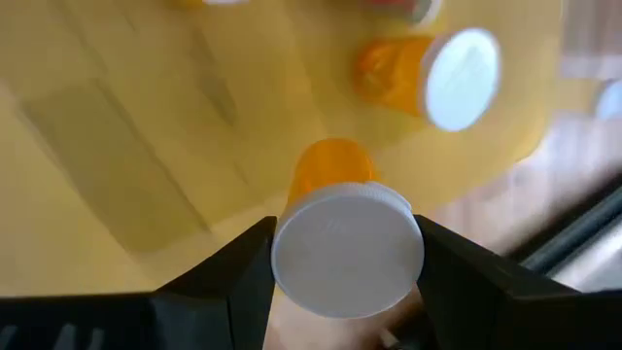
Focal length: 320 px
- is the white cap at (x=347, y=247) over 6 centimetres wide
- no
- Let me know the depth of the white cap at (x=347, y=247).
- Maybe 8.7 centimetres.
